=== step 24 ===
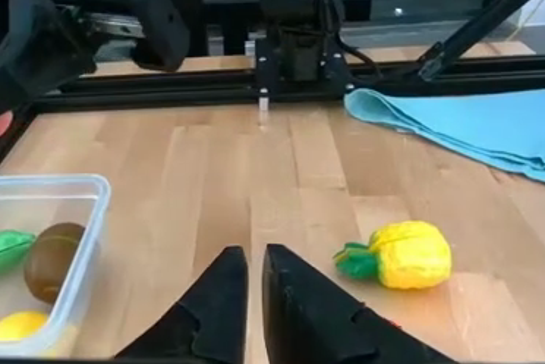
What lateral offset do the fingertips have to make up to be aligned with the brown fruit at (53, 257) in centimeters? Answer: left: 12.5
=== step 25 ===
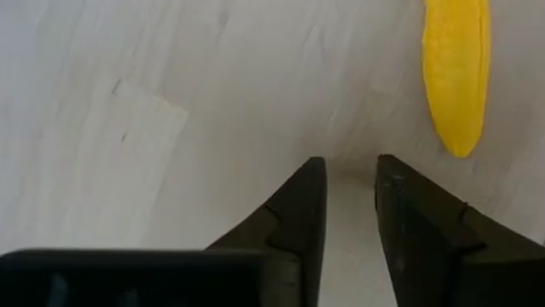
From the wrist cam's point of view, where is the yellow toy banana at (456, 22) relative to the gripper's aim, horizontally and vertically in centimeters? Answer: right: 2.6; up: 4.3
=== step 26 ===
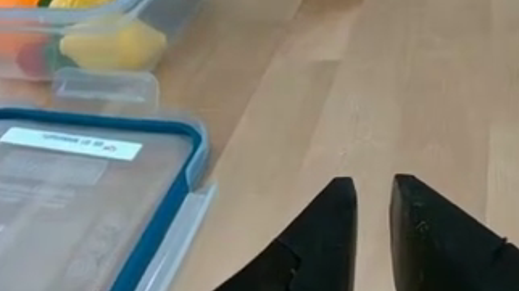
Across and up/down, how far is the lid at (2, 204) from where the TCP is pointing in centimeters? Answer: left: 18.3; down: 8.4
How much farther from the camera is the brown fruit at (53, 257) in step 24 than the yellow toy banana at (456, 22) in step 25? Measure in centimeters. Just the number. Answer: 24.7
